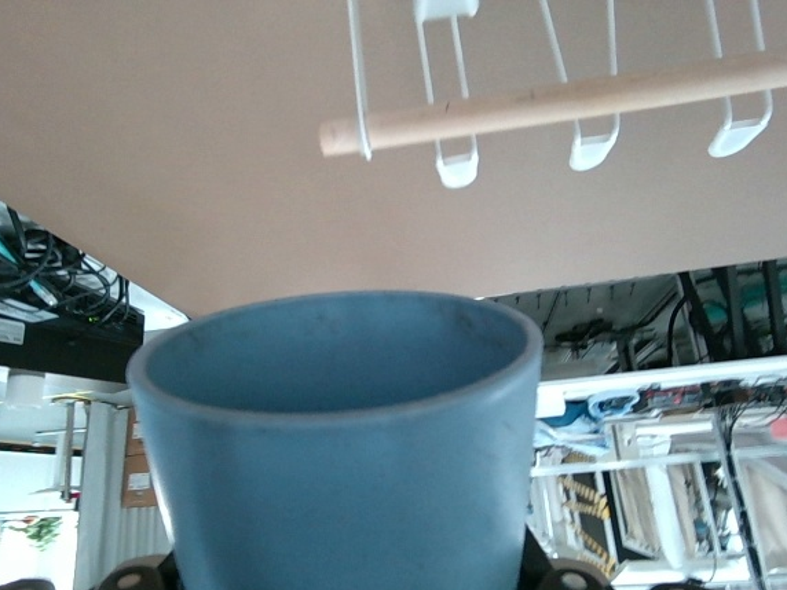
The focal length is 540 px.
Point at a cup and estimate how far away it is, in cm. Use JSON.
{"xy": [339, 439], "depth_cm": 8.0}
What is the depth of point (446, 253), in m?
0.731
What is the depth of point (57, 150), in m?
0.465
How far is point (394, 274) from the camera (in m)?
0.786
